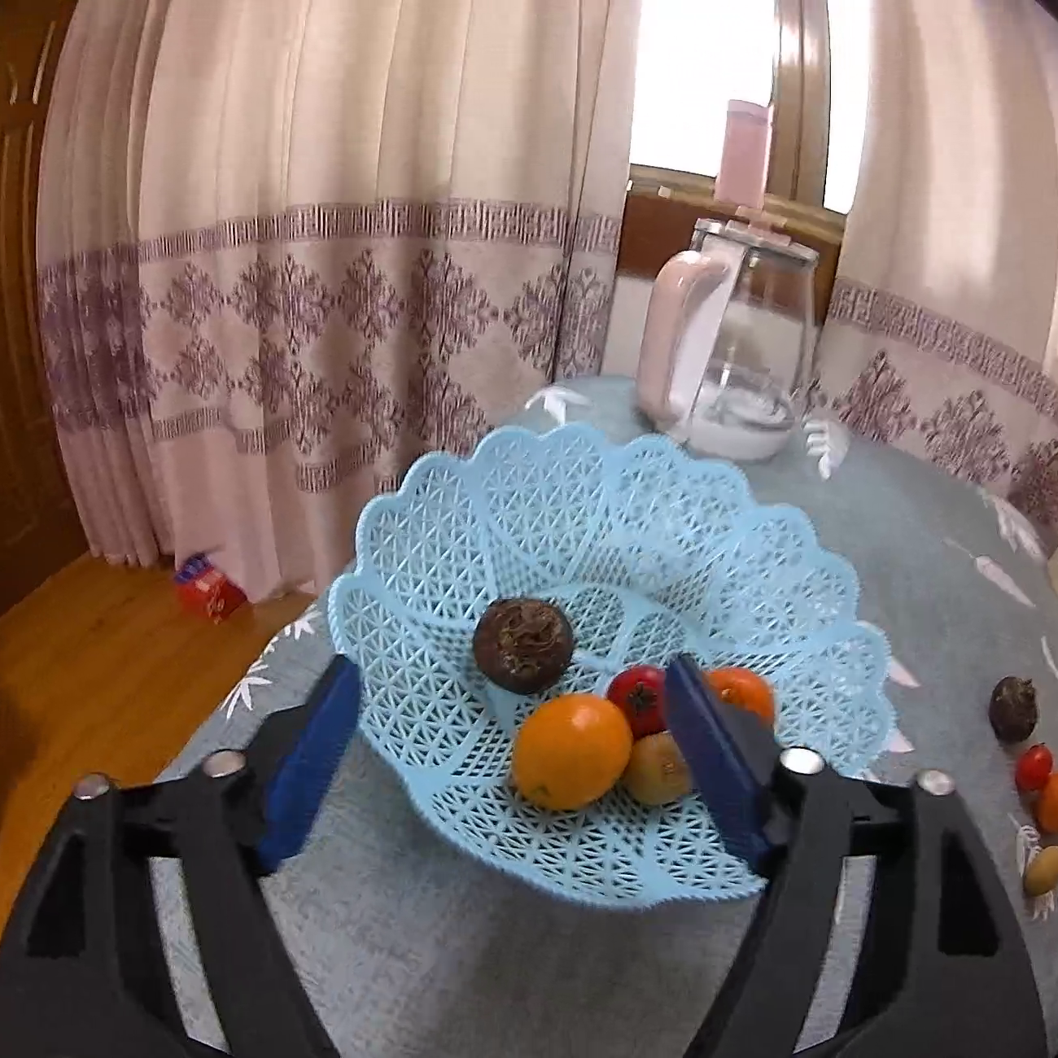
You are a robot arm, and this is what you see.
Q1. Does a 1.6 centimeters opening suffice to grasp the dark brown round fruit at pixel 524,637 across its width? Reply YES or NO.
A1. NO

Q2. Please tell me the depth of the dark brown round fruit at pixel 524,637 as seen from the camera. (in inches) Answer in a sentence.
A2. Along the camera's viewing axis, the dark brown round fruit at pixel 524,637 is 7.4 inches out.

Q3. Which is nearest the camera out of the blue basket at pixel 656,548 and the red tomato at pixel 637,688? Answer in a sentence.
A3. Of the blue basket at pixel 656,548 and the red tomato at pixel 637,688, nearest the camera position is the red tomato.

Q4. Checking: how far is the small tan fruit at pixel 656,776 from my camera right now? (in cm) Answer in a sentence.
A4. The small tan fruit at pixel 656,776 sits 15.1 centimeters from the camera.

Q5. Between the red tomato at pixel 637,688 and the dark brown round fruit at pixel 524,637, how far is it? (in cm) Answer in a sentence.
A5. As the crow flies, the dark brown round fruit at pixel 524,637 to the red tomato at pixel 637,688 is 4.7 centimeters.

